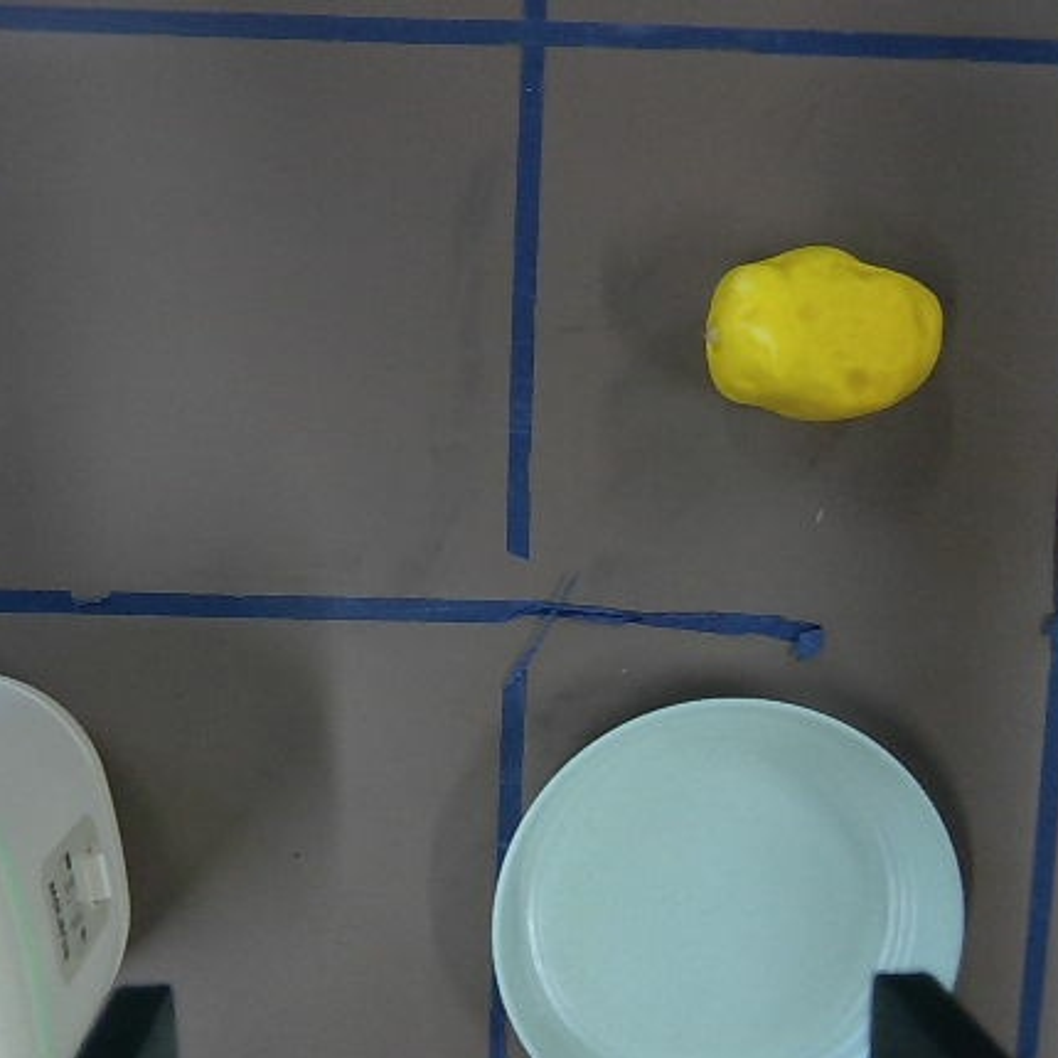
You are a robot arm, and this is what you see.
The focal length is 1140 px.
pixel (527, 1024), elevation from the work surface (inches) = 0.9
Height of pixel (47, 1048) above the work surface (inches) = 6.0
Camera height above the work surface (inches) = 19.2
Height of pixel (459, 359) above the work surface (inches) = 0.0
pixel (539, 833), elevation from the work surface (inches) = 0.6
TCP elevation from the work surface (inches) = 13.2
